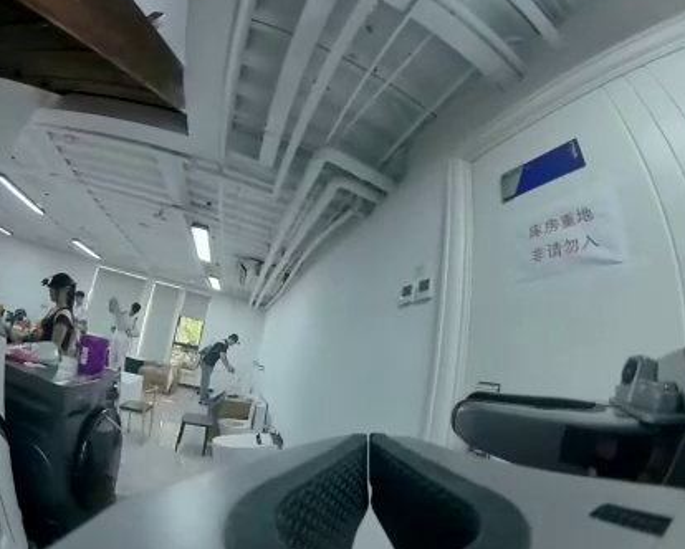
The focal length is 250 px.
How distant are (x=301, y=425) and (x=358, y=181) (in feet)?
6.077

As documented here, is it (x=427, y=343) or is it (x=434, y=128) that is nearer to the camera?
(x=427, y=343)

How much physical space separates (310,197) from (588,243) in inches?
66.02

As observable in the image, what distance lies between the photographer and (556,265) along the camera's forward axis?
511 millimetres

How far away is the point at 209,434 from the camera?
2492mm

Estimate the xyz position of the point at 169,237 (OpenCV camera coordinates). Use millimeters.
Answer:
(-2425, -580, 3219)

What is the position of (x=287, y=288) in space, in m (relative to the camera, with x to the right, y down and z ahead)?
(-0.874, 0.212, 3.913)

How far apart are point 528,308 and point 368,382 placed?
2.702ft

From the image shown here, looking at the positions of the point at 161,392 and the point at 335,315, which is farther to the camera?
the point at 161,392

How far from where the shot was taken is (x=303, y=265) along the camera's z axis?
11.026 feet

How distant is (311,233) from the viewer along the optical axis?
2.573 meters

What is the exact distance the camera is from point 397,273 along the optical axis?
120.0 centimetres

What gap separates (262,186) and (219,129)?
0.529 metres

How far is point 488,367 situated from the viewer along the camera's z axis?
0.594m

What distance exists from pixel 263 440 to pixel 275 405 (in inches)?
26.70

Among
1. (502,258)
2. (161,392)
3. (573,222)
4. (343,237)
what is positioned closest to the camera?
(573,222)

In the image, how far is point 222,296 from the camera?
456.5 cm

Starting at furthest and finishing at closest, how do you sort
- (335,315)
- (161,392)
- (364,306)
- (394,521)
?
(161,392)
(335,315)
(364,306)
(394,521)

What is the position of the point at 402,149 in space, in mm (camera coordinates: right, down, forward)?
(376, -820, 1544)

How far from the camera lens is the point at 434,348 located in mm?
788

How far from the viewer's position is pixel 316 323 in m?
2.134

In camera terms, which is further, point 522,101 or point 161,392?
point 161,392

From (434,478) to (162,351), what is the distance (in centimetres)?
535.9
